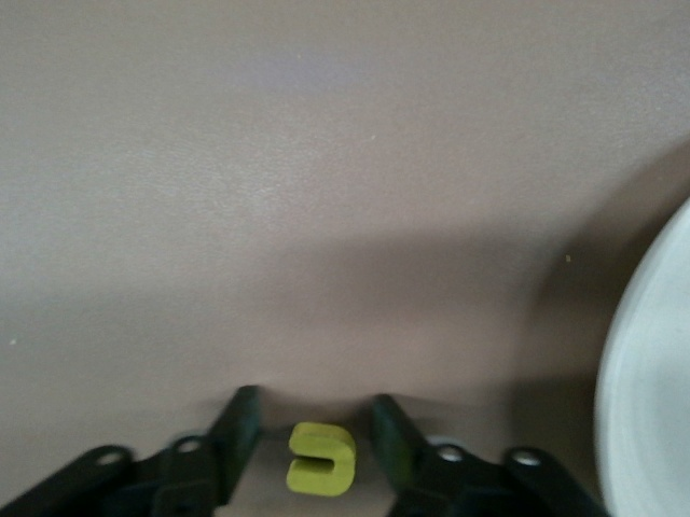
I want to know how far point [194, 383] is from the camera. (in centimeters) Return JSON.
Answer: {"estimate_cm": 15.6}
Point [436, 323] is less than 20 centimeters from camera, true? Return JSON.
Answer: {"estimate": true}
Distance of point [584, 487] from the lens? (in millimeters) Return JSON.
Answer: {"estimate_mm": 145}
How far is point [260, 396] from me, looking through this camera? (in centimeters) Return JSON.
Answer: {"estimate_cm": 15.4}
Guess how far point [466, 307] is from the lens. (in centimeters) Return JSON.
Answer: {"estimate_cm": 14.4}
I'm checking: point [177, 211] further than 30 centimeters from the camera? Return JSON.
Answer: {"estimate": false}
